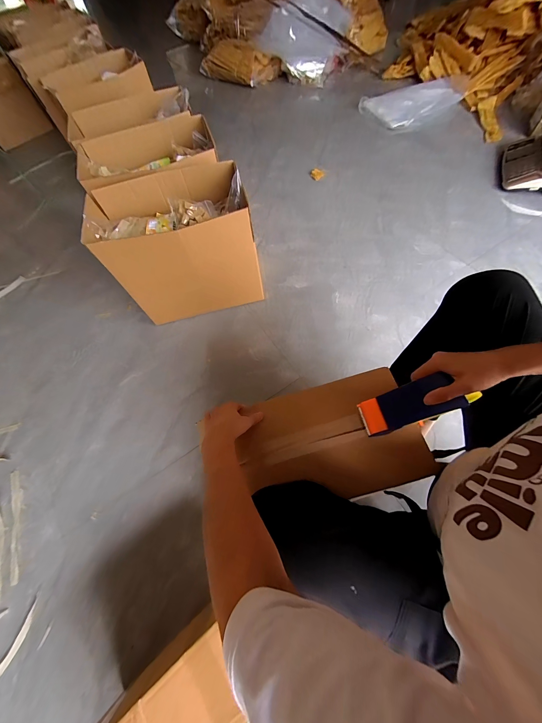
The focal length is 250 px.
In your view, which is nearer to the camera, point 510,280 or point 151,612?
point 510,280

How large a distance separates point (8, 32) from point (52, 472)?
2.311 m

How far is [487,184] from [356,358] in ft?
3.521

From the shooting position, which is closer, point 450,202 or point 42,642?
point 42,642

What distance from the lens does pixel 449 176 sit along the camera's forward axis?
1157mm

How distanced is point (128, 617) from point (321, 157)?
1867mm

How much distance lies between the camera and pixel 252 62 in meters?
1.521

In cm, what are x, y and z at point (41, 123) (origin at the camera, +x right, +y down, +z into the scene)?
(-133.8, -138.9, 147.5)

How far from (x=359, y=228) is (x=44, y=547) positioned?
4.753ft

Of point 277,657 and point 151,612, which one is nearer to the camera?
point 277,657

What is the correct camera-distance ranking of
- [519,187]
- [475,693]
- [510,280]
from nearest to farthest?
[475,693], [510,280], [519,187]

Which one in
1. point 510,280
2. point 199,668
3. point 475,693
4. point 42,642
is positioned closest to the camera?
point 475,693

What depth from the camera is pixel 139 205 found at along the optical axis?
0.747 meters

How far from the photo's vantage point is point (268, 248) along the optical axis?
1046 mm

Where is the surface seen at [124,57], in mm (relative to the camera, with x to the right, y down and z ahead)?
(-641, -1329, 1108)

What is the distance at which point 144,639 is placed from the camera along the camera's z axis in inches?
22.18

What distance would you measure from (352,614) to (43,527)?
2.588ft

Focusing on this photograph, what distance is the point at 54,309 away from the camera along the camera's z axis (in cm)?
101.1

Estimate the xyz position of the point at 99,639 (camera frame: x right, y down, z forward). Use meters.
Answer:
(-0.380, 0.615, 0.560)

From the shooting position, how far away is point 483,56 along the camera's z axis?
1354mm

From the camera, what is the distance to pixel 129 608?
0.586 m

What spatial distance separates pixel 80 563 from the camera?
0.619 metres

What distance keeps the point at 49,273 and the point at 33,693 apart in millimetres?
1251
